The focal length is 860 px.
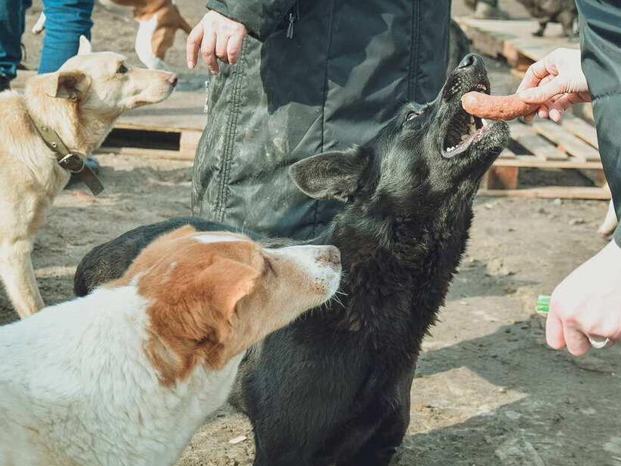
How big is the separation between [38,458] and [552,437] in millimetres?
2313

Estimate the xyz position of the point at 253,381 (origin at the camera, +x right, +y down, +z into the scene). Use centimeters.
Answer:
(-18, 48, 278)

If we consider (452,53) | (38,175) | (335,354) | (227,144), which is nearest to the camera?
(335,354)

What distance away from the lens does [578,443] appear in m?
3.64

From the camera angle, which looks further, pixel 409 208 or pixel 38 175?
pixel 38 175

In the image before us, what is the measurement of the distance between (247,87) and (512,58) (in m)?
7.08

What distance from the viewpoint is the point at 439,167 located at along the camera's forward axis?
2814 millimetres

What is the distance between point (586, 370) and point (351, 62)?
2.15 metres

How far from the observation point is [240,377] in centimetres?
285

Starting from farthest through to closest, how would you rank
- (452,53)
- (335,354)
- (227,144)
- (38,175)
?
(452,53), (38,175), (227,144), (335,354)

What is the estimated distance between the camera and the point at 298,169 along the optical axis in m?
2.90

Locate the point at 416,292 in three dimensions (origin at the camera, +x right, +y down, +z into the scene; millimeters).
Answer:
(349, 195, 2826)

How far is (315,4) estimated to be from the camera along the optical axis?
120 inches

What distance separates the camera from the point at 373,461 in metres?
2.85

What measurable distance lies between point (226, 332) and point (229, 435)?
58.6 inches

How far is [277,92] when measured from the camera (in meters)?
3.16

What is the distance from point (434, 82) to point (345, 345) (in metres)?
1.14

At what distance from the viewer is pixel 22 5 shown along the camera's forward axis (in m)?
6.64

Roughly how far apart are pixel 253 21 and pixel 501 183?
426 cm

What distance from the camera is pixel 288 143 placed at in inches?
125

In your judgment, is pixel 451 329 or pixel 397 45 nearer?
pixel 397 45

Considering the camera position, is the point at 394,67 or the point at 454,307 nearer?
the point at 394,67

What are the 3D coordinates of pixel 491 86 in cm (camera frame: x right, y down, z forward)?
(67, -54, 318)
